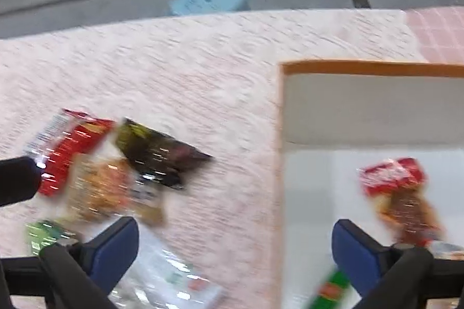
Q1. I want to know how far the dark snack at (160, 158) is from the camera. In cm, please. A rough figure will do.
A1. 39 cm

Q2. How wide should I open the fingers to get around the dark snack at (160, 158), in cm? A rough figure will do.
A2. 5 cm

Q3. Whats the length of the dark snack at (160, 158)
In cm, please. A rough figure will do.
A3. 8 cm

